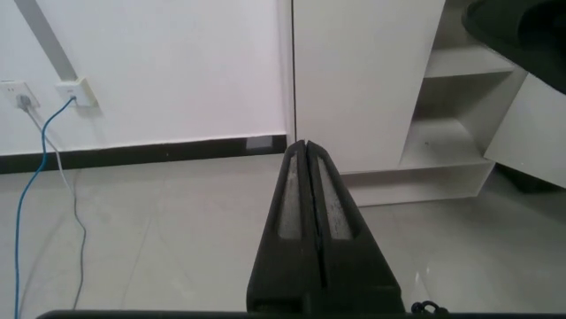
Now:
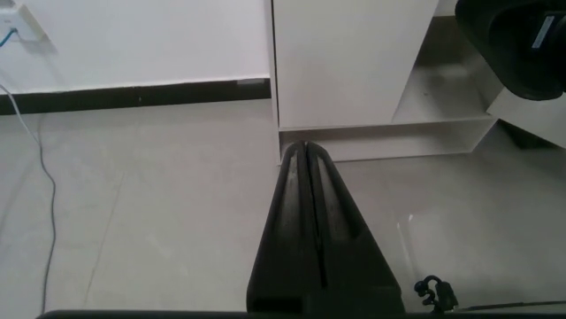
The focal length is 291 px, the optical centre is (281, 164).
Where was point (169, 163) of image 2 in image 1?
[192, 211]
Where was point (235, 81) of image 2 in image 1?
[254, 138]
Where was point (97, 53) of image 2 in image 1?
[136, 115]
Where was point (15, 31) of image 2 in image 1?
[74, 98]
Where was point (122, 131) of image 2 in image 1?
[150, 183]
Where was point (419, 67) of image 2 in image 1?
[418, 119]
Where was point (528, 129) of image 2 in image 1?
[524, 171]
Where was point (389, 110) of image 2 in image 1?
[395, 155]
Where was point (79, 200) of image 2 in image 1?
[107, 246]
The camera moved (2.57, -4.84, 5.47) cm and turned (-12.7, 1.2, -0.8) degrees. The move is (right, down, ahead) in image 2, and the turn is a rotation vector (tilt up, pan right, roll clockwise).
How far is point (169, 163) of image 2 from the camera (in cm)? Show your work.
In image 1: (192, 211)
Lens distortion: small
Corrected for the turn = (192, 211) rotated by (12.7, -1.2, 0.8) degrees = (186, 145)
Disparity in y = 145 - 163 = -18 px
Pixels from centre = 145 - 164 = -19 px
Depth = (focal length * move down - pixels from centre * move ahead) / disparity = (291 * (-4.84) - (-19) * 5.47) / (-18) = (-1408.44 - (-103.93)) / (-18) = -1304.51 / (-18) = 72.5 cm
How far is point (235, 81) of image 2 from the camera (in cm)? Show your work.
In image 1: (254, 138)
Lens distortion: small
Corrected for the turn = (254, 138) rotated by (12.7, -1.2, 0.8) degrees = (247, 70)
Disparity in x = 247 - 235 = 12 px
Pixels from centre = 247 - 281 = -34 px
Depth = (focal length * move right - pixels from centre * move ahead) / disparity = (291 * 2.57 - (-34) * 5.47) / 12 = (747.87 - (-185.98)) / 12 = 933.85 / 12 = 77.8 cm
